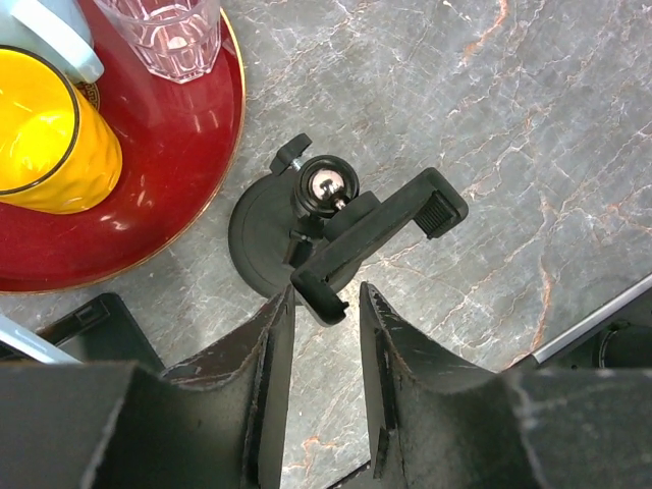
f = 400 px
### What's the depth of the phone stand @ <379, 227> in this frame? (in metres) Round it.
about 0.15 m

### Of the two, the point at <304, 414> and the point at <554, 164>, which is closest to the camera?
the point at <304, 414>

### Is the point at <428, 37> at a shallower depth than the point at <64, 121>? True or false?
false

